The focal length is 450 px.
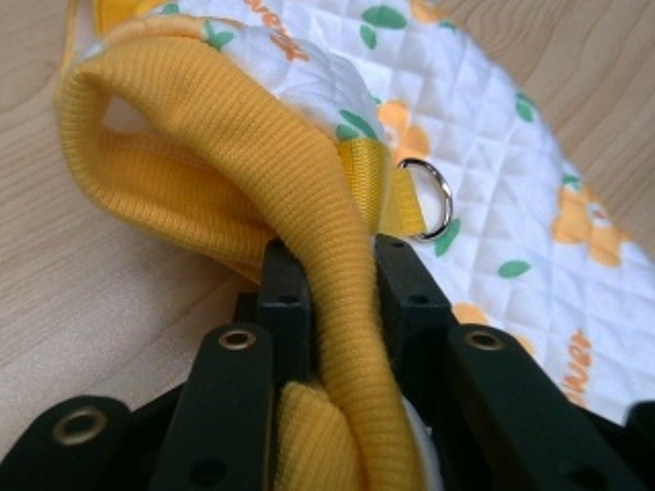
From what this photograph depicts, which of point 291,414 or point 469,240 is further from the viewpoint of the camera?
point 469,240

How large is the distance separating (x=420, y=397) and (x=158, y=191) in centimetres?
6.5

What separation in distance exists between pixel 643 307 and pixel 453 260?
0.042 m

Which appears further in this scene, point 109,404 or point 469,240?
point 469,240

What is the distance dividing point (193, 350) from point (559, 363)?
0.295 ft

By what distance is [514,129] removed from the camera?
0.125 meters

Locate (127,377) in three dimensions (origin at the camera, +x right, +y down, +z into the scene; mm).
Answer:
(-54, 35, 115)

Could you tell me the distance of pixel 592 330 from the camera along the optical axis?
101 millimetres

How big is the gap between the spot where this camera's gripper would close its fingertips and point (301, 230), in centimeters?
3.1

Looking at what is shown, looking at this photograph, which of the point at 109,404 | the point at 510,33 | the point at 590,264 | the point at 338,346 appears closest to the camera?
the point at 109,404

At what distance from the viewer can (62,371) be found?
0.112 m

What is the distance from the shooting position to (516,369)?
0.214 ft

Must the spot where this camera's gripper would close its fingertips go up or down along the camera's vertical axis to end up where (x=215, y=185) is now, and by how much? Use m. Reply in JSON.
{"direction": "up", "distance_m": 0.021}

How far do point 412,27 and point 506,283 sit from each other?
0.078 metres

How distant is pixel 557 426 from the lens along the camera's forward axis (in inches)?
2.14

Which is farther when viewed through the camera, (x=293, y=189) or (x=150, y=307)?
(x=150, y=307)

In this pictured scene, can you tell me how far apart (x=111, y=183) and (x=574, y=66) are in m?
0.214

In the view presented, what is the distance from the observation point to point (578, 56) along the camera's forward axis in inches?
8.60

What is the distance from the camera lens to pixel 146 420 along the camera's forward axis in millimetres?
63

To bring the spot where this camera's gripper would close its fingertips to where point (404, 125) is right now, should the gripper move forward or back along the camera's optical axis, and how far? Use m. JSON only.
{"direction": "forward", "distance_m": 0.025}

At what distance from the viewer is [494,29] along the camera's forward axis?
0.708 feet

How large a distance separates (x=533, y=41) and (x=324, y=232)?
0.620 ft

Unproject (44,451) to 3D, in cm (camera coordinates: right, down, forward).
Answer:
(-3.4, 2.5, 5.0)

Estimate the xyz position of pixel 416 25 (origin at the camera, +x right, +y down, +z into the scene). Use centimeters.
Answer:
(2.6, -6.4, 13.2)

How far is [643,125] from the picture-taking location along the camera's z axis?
0.667 feet

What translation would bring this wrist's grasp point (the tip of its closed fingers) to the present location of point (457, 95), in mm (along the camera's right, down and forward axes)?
(37, -51, 16)

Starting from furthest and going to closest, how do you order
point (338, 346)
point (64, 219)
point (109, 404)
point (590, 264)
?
1. point (64, 219)
2. point (590, 264)
3. point (338, 346)
4. point (109, 404)
